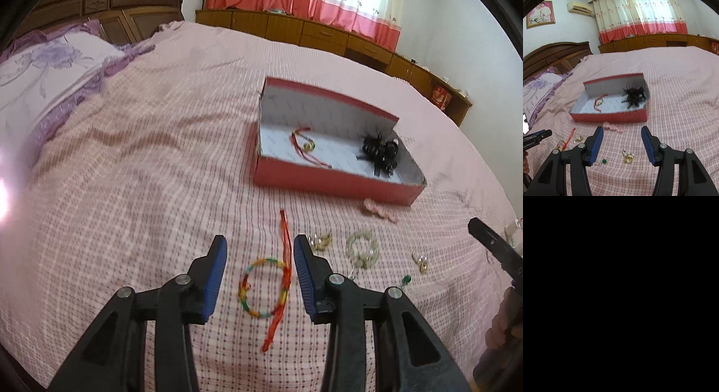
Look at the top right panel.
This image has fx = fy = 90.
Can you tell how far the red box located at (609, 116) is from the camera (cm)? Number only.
26
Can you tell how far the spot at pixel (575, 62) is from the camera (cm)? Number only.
120
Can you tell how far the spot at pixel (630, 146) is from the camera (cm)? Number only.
19
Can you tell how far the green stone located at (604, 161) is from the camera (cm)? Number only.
17
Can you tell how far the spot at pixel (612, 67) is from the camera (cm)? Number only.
75
